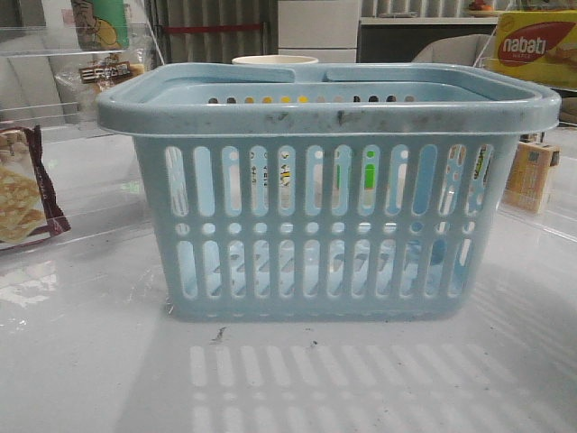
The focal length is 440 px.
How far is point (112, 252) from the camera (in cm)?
48.0
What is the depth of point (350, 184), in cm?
30.9
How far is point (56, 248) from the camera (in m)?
0.486
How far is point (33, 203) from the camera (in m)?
0.474
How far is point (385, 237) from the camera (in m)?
0.328
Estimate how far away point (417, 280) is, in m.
0.348
